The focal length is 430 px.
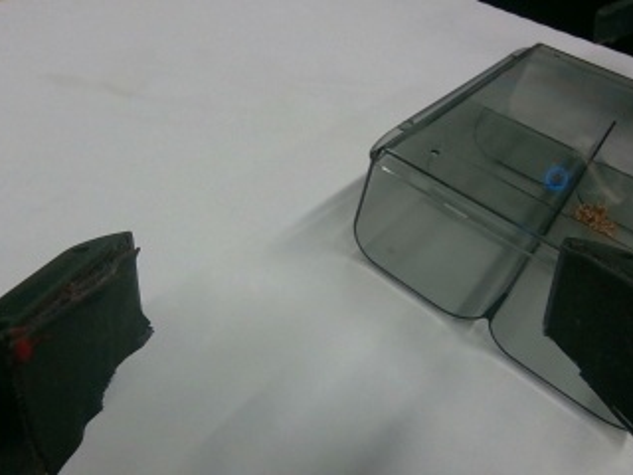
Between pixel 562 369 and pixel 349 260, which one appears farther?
pixel 349 260

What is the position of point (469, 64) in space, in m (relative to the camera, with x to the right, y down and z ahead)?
(0.125, -0.141, 0.353)

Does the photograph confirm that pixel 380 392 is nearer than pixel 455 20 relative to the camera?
Yes

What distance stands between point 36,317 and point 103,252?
0.065 ft

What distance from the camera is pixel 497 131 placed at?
0.267 metres

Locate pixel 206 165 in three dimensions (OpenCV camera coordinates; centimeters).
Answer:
(-5.4, -3.5, 20.7)

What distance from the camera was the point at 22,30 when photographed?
0.272 meters

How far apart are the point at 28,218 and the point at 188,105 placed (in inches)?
4.31

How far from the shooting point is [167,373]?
0.133 meters

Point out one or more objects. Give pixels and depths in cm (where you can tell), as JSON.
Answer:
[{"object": "box", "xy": [517, 198], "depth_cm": 22.6}, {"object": "small blue ring", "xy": [558, 179]}]

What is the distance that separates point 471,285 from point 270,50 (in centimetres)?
23.8

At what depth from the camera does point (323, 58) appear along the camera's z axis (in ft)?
1.036

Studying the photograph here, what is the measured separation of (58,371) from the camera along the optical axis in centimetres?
6.2

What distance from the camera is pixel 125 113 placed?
22.6cm

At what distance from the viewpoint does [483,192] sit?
22.4 centimetres

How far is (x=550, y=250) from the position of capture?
0.419 feet

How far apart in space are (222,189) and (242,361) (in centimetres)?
8.7

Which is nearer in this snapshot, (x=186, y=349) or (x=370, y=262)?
(x=186, y=349)
